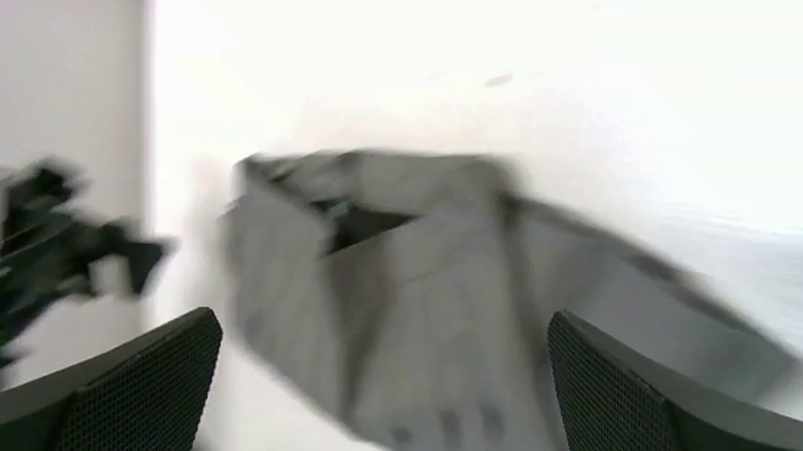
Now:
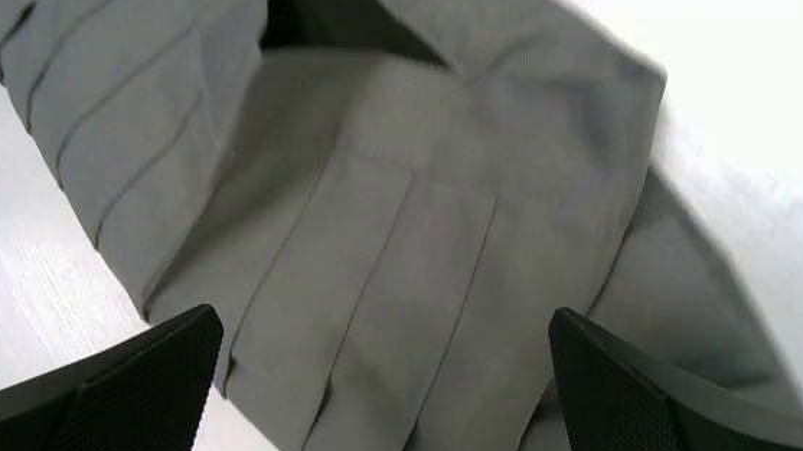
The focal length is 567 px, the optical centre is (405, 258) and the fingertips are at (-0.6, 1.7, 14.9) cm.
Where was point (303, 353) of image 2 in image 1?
[429, 404]
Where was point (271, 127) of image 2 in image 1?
[350, 293]
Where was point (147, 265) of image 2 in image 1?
[336, 395]
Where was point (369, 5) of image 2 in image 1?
[382, 215]
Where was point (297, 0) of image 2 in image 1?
[356, 233]
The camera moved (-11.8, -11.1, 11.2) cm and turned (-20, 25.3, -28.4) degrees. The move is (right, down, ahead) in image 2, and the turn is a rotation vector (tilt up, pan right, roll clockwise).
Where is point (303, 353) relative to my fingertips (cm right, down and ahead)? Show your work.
In image 1: (429, 404)
Lens distortion: small
With the camera's turn undone = (429, 404) rotated by (20, -25.3, 28.4) degrees = (147, 139)
Parallax in y = 139 - 353 = -214 px
Pixels from centre = 139 - 258 = -119 px
Depth = (focal length * move down - pixels from centre * move ahead) / parallax = (567 * (-11.1) - (-119) * 11.2) / (-214) = (-6293.7 - (-1332.8)) / (-214) = -4960.9 / (-214) = 23.2 cm
Right of the camera = (x - centre x) * depth / focal length = (303 - 405) * 23.2 / 567 = -4.2 cm
Down from the camera = (y - centre y) * depth / focal length = (353 - 258) * 23.2 / 567 = 3.9 cm
From the fingertips = (right, down, depth) - fingertips = (-4.2, 3.9, 23.2) - (-0.6, 1.7, 14.9) = (-3.6, 2.2, 8.3) cm
Would closing now pinch that exact spot? no
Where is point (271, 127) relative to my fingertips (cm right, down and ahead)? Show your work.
In image 1: (350, 293)
Lens distortion: small
With the camera's turn undone = (350, 293) rotated by (20, -25.3, 28.4) degrees = (107, -25)
Parallax in x = 107 - 271 = -164 px
Pixels from centre = 107 - 405 = -298 px
Depth = (focal length * move right - pixels from centre * move ahead) / parallax = (567 * (-11.8) - (-298) * 11.2) / (-164) = (-6690.6 - (-3337.6)) / (-164) = -3353 / (-164) = 20.4 cm
Right of the camera = (x - centre x) * depth / focal length = (271 - 405) * 20.4 / 567 = -4.8 cm
Down from the camera = (y - centre y) * depth / focal length = (127 - 258) * 20.4 / 567 = -4.7 cm
From the fingertips = (right, down, depth) - fingertips = (-4.8, -4.7, 20.4) - (-0.6, 1.7, 14.9) = (-4.2, -6.4, 5.5) cm
Would closing now pinch that exact spot? no
